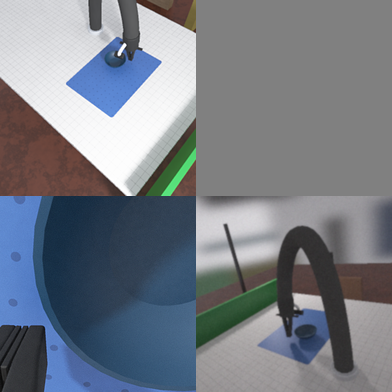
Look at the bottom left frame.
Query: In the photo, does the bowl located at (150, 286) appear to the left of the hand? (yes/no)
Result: No.
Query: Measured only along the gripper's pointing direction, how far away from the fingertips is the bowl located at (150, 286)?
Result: 12 mm.
